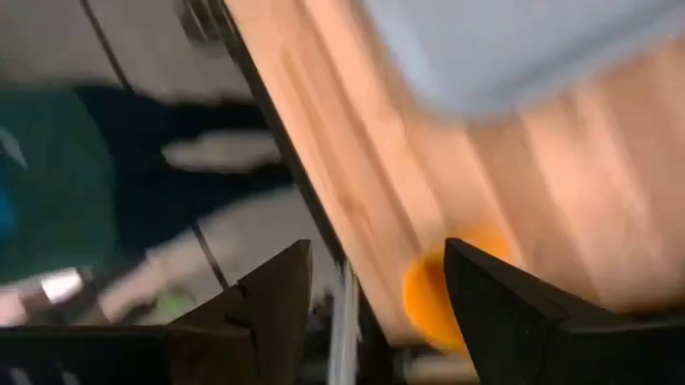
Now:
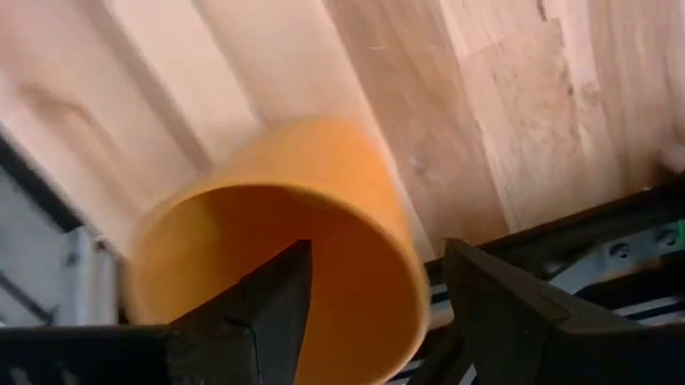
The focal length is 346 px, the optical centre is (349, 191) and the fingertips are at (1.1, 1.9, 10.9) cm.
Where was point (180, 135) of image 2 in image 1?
[405, 226]
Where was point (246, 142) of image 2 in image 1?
[438, 236]
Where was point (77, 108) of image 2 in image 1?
[360, 207]
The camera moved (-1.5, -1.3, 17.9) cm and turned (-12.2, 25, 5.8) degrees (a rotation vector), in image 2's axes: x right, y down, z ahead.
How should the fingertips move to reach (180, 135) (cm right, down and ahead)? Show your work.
Match in image 1: (405, 226)
Lens distortion: small
Without the rotation = (405, 226) rotated by (12.2, -25, -5.8) degrees = (250, 153)
Parallax in x = 250 - 180 = 70 px
Pixels from centre = 250 - 349 = -99 px
Depth = (focal length * move right - pixels from centre * move ahead) / parallax = (346 * (-1.5) - (-99) * 17.9) / 70 = (-519 - (-1772.1)) / 70 = 1253.1 / 70 = 17.9 cm
Right of the camera = (x - centre x) * depth / focal length = (180 - 349) * 17.9 / 346 = -8.7 cm
Down from the camera = (y - centre y) * depth / focal length = (135 - 191) * 17.9 / 346 = -2.9 cm
From the fingertips = (right, down, depth) - fingertips = (-8.7, -2.9, 17.9) - (1.1, 1.9, 10.9) = (-9.8, -4.8, 7.0) cm
Between the fingers? no
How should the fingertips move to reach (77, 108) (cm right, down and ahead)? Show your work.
Match in image 1: (360, 207)
Lens distortion: small
Without the rotation = (360, 207) rotated by (12.2, -25, -5.8) degrees = (197, 137)
Parallax in x = 197 - 77 = 120 px
Pixels from centre = 197 - 349 = -152 px
Depth = (focal length * move right - pixels from centre * move ahead) / parallax = (346 * (-1.5) - (-152) * 17.9) / 120 = (-519 - (-2720.8)) / 120 = 2201.8 / 120 = 18.3 cm
Right of the camera: about -14.6 cm
Down from the camera: about -4.5 cm
From the fingertips = (right, down, depth) - fingertips = (-14.6, -4.5, 18.3) - (1.1, 1.9, 10.9) = (-15.7, -6.4, 7.4) cm
Between the fingers? no
